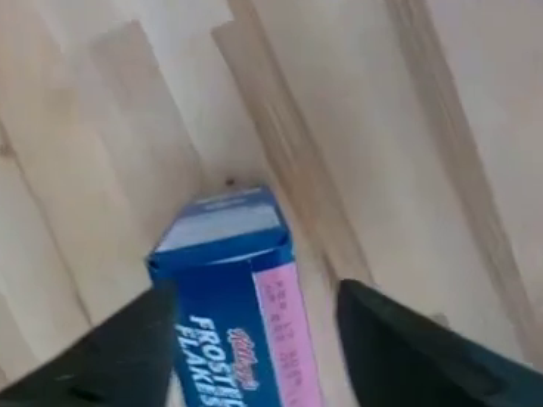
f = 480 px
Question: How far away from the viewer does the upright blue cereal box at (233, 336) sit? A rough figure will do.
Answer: Somewhere near 5 inches.

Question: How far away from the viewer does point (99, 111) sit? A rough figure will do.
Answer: Somewhere near 10 inches.

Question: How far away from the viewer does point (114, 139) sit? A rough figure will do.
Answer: Somewhere near 10 inches.

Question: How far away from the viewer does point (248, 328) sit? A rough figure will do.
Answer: Somewhere near 5 inches.

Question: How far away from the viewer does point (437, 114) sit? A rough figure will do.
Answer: Somewhere near 10 inches.

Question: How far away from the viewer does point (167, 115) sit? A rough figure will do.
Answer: Somewhere near 10 inches.

